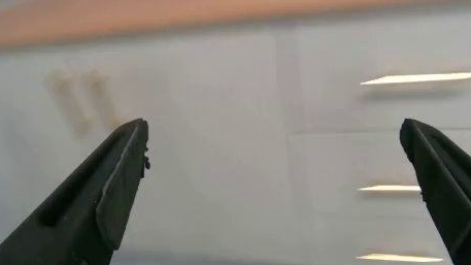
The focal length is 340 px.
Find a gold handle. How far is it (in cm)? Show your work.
Pixel: (59, 80)
Edge pixels: (54, 72), (83, 134)
Size in pixels = √((83 − 54)² + (134 − 72)²) = 68 px
Physical size ≈ 14.5 cm
Depth = focal length × physical size ÷ size in pixels = 340 × 14.5 ÷ 68 = 72.5 cm
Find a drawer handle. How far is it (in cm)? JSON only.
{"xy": [439, 77], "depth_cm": 53.0}
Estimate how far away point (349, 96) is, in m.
0.591
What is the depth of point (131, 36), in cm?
60.2
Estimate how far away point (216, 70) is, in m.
0.609
